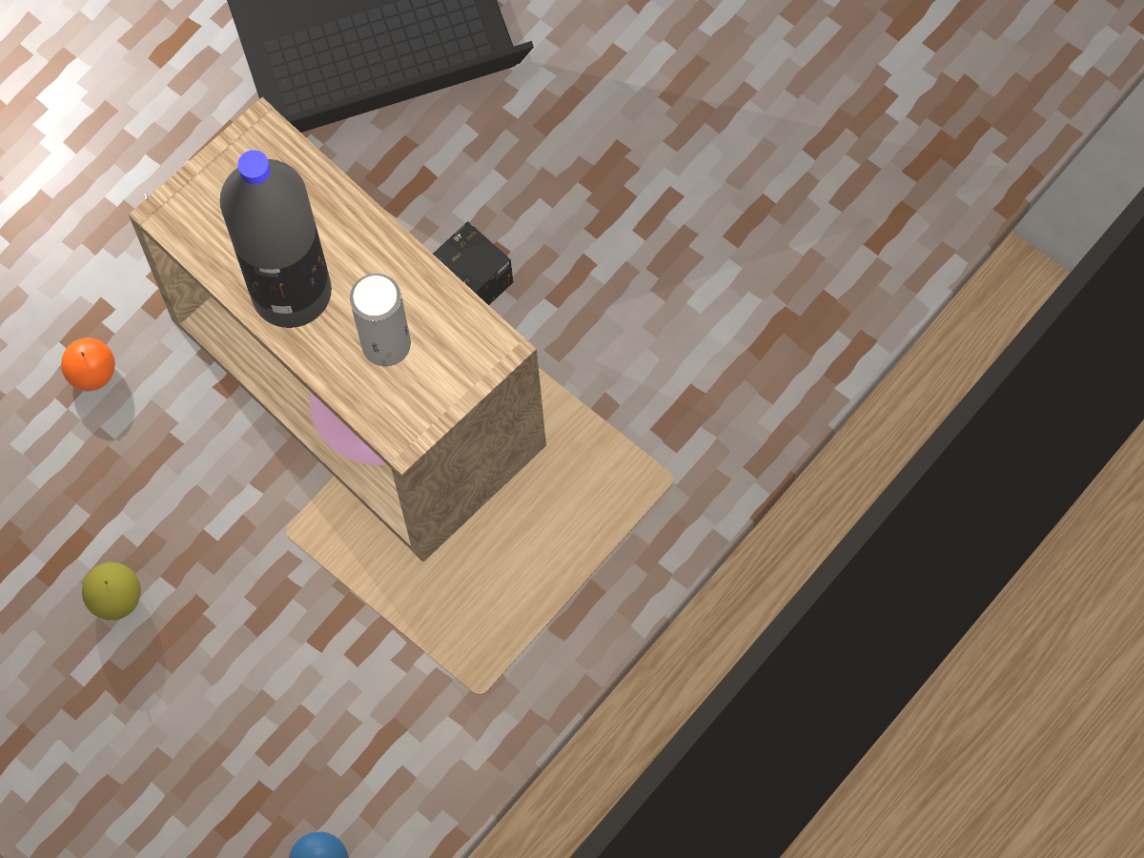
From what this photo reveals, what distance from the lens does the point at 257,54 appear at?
3460 mm

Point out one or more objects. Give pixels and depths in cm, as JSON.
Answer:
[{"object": "laptop", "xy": [367, 51], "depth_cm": 345.7}]

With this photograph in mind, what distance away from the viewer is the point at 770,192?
3.389m

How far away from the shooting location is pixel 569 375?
10.866 ft

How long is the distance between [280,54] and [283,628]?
73.5 centimetres

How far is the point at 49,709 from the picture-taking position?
10.446 ft

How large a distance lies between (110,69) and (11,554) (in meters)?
0.637

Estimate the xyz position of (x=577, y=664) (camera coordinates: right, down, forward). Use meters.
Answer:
(0.006, 0.269, 3.186)

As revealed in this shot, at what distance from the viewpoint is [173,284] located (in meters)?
3.236

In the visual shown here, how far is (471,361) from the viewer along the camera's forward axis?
9.826 ft

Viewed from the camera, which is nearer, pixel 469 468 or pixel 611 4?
pixel 469 468

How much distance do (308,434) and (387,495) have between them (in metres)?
0.122

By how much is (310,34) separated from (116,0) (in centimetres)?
25.4

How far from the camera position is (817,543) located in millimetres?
4191

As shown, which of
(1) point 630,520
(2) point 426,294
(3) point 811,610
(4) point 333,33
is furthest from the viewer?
(4) point 333,33

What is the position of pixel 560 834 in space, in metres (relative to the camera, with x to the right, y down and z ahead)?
(-0.017, 0.587, 4.046)

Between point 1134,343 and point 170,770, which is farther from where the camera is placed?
point 1134,343

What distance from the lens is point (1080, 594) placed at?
415.3cm
